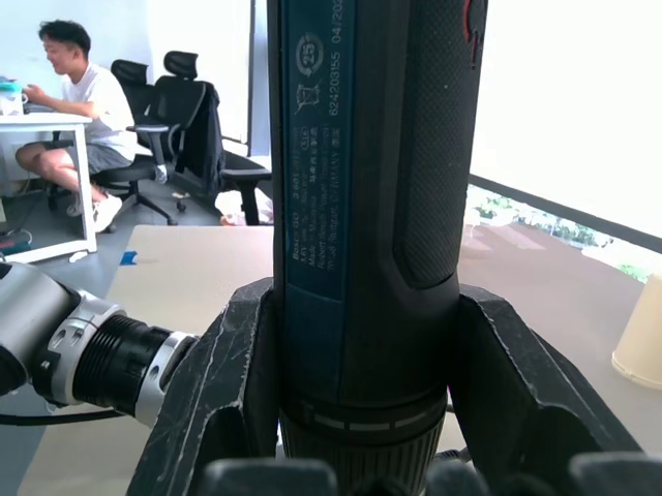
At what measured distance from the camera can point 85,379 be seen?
239 millimetres

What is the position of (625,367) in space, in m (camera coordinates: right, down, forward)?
(0.306, 0.130, 0.419)

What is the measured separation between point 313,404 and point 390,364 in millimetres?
17

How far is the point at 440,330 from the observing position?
0.075m

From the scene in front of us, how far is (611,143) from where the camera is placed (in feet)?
2.881

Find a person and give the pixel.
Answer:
(72, 103)

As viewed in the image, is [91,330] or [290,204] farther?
[91,330]

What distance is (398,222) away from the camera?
6.5 centimetres

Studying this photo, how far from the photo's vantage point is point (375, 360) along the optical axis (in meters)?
0.072

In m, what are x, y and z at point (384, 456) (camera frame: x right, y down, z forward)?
(0.010, 0.041, 0.078)

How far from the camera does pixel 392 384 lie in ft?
0.243

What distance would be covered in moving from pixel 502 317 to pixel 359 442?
0.117ft

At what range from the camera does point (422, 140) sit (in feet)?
0.204

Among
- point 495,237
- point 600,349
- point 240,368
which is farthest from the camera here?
point 495,237

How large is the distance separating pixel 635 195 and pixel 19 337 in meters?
1.016

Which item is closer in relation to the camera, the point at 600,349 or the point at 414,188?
the point at 414,188

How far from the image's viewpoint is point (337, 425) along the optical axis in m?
0.077
